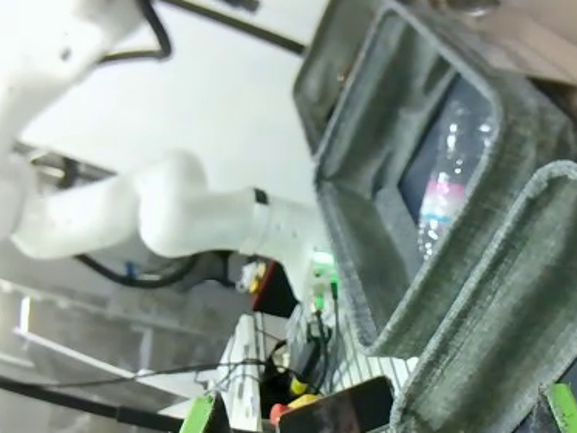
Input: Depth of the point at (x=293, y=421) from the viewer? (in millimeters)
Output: The camera is 704 mm from the point at (x=293, y=421).
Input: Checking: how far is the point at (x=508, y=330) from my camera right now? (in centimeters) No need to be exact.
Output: Roughly 32 cm from the viewpoint.
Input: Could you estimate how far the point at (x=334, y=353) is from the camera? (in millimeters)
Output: Depth: 995 mm.
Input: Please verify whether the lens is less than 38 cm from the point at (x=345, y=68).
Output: No.
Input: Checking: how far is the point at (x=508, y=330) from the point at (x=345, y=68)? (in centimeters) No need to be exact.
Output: It's about 65 cm.
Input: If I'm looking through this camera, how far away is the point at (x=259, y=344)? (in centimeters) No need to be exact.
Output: 141 cm.
